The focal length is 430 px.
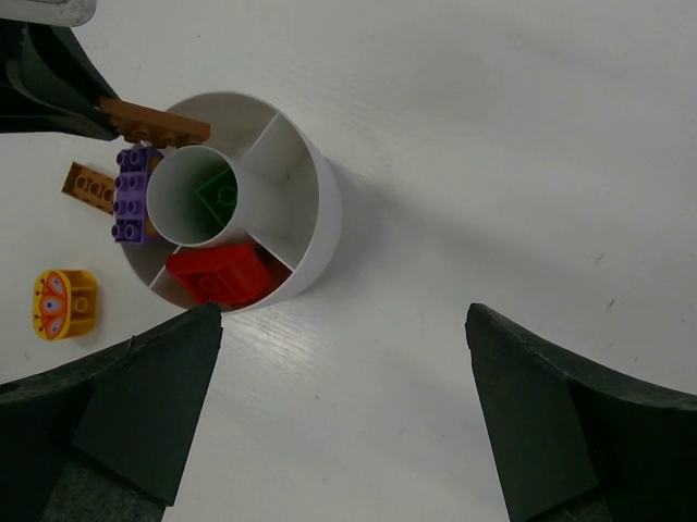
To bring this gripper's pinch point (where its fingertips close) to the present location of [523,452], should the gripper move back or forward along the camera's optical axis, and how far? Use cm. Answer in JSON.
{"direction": "back", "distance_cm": 5.0}

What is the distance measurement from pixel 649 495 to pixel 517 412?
4.2 centimetres

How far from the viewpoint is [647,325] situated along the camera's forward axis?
1.034ft

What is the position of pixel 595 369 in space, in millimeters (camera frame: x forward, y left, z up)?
(88, -50, -23)

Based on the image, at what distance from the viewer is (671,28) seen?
1.049 feet

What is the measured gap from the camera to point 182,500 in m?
0.376

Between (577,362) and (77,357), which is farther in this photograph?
(77,357)

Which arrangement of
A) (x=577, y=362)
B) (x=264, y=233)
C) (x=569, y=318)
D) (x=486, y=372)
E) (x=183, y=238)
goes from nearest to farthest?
(x=577, y=362)
(x=486, y=372)
(x=183, y=238)
(x=264, y=233)
(x=569, y=318)

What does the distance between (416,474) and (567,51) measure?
35.7 centimetres

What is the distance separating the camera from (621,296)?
1.047ft

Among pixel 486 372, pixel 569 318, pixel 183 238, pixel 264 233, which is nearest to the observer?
pixel 486 372

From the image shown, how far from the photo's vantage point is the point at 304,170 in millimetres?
343

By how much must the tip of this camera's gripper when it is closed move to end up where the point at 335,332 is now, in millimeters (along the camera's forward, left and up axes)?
(208, 13, -43)

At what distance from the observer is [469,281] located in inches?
13.37

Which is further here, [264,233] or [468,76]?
[468,76]

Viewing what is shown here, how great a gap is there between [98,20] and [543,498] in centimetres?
51.8

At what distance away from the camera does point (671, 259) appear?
314 mm

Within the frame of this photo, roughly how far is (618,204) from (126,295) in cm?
42.5

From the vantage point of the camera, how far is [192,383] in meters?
0.126

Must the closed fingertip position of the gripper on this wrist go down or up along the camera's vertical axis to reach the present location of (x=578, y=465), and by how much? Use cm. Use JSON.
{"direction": "down", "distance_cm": 1.8}

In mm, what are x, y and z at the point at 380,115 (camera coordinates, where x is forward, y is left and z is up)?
(358, -19, 120)

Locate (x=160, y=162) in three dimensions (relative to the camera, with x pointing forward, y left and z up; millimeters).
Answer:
(261, 121, 59)

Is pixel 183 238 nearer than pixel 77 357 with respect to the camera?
Yes

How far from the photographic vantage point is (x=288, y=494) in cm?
36.0

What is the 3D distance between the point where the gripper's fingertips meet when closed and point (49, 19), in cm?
16.4

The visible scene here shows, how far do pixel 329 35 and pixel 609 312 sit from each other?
32.2 cm

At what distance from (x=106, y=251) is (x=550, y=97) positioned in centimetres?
41.2
